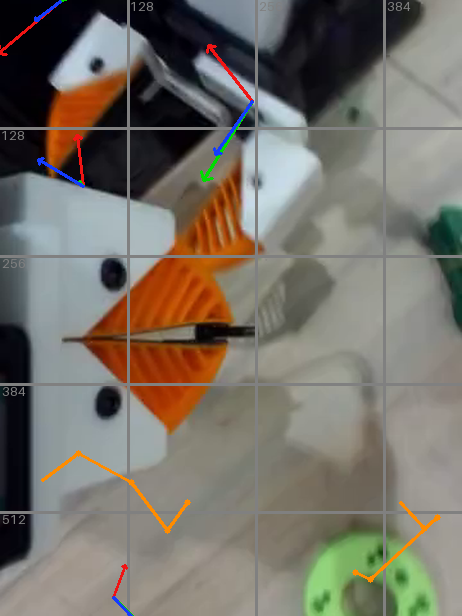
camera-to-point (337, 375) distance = 37.7 centimetres.
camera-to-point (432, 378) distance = 35.6 centimetres.
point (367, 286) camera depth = 39.0 centimetres.
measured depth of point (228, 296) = 42.4 centimetres.
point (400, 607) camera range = 30.3 centimetres.
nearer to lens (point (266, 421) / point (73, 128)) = Point (73, 128).
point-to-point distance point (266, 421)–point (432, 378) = 13.4 centimetres.
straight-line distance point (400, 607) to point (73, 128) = 37.2 centimetres.
